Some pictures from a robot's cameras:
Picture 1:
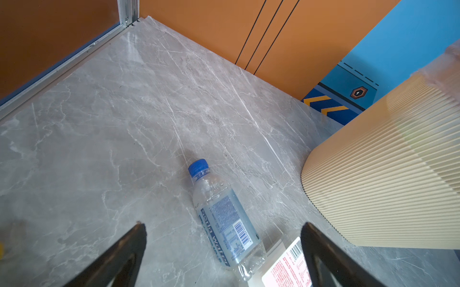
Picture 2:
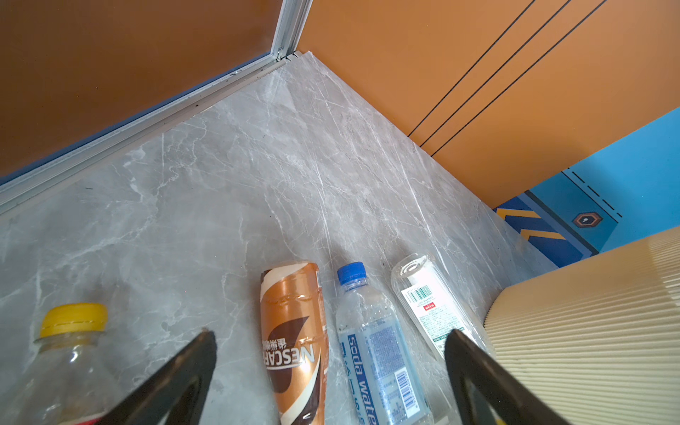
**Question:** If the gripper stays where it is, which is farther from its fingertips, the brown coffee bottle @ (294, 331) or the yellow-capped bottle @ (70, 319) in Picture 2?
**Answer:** the yellow-capped bottle

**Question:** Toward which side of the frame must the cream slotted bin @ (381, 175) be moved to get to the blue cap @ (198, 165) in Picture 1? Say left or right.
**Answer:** left

